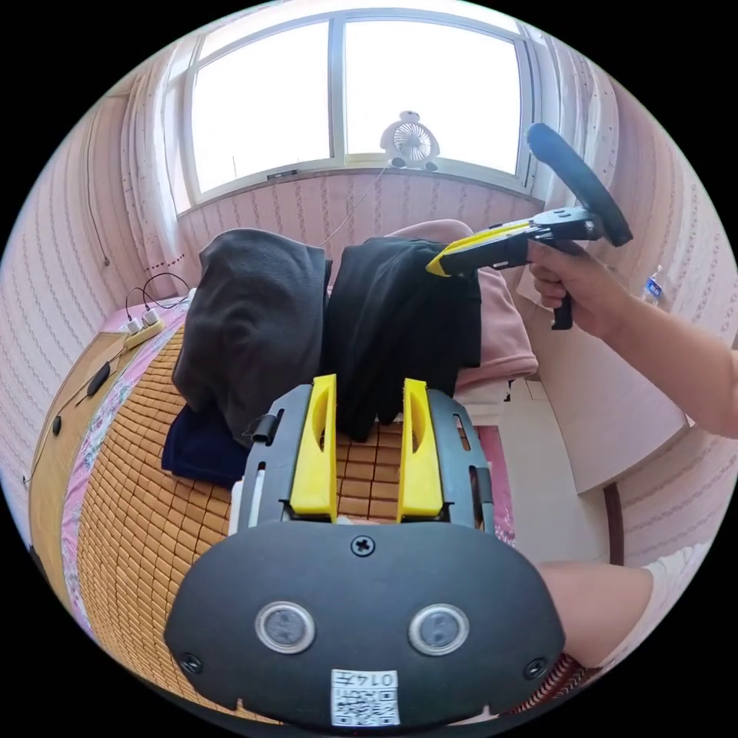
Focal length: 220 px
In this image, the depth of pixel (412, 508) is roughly 0.060 m.
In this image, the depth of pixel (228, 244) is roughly 0.204 m.
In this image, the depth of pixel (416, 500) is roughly 0.062 m.
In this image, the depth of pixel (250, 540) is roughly 0.043 m.
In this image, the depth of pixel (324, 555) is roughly 0.042 m.
